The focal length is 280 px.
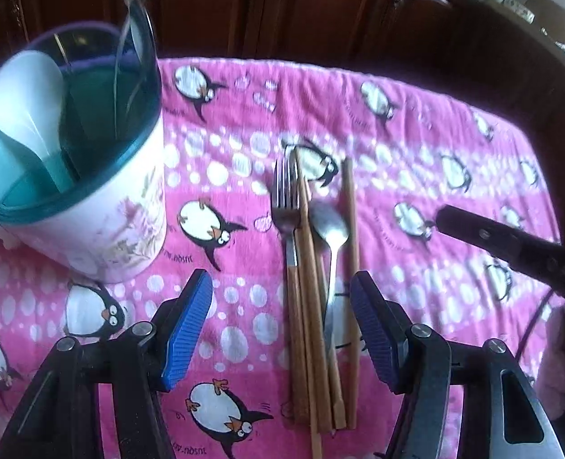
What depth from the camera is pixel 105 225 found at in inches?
4.28

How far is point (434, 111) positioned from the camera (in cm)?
28.5

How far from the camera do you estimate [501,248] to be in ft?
0.386

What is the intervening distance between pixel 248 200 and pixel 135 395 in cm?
18.6

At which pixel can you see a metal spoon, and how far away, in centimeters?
(330,231), 21.9 centimeters

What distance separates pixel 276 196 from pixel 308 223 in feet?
0.125

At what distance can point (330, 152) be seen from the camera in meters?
0.264

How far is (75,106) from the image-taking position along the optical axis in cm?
12.5

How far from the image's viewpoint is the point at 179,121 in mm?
233

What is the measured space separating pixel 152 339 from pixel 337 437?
0.152m

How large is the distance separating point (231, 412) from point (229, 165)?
0.648ft

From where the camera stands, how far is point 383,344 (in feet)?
0.266

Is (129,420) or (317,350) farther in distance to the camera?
(317,350)

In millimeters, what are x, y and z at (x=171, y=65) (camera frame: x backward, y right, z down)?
(-224, -110, -161)

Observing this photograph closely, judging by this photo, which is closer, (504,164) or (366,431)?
(366,431)

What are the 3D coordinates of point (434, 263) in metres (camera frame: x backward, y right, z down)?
(-0.230, 0.141, 0.034)

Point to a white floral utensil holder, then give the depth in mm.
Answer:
(104, 204), 98 mm

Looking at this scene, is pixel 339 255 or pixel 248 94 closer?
pixel 339 255

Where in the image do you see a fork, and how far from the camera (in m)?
[285, 204], 0.232 m

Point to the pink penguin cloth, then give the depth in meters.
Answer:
[442, 168], 0.287 meters

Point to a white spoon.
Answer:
(29,105)

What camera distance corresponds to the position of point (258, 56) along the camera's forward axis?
777mm
